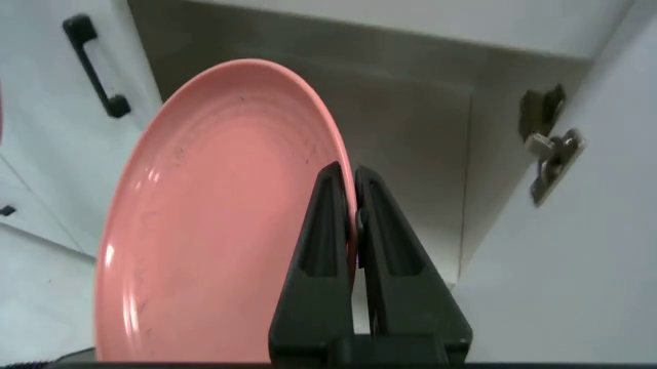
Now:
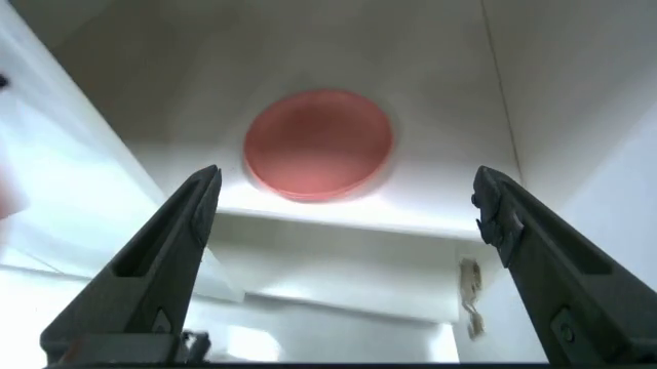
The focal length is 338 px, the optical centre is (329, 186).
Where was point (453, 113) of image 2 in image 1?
[423, 184]
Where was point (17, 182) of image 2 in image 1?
[105, 173]
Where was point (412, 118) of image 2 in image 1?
[392, 182]
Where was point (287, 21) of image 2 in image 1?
[318, 90]
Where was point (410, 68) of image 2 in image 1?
[401, 144]
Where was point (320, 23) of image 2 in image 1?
[342, 97]
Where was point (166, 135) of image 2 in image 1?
hidden
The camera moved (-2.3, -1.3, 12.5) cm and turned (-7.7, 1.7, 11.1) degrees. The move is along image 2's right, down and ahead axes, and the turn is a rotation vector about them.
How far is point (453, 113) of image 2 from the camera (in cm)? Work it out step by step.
In image 1: (423, 184)
Lens distortion: small
Corrected for the turn = (423, 184) rotated by (7.7, -1.7, -11.1) degrees = (407, 121)
Disparity in x = 407 - 453 = -46 px
Pixels from centre = 407 - 329 = 78 px
Depth = (focal length * move right - pixels from centre * move ahead) / disparity = (338 * (-2.3) - 78 * 12.5) / (-46) = (-777.4 - 975) / (-46) = -1752.4 / (-46) = 38.1 cm
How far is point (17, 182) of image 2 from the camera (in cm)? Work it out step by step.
In image 1: (105, 173)
Lens distortion: small
Corrected for the turn = (105, 173) rotated by (7.7, -1.7, -11.1) degrees = (86, 172)
Disparity in x = 86 - 17 = 69 px
Pixels from centre = 86 - 329 = -243 px
Depth = (focal length * move right - pixels from centre * move ahead) / disparity = (338 * (-2.3) - (-243) * 12.5) / 69 = (-777.4 - (-3037.5)) / 69 = 2260.1 / 69 = 32.8 cm
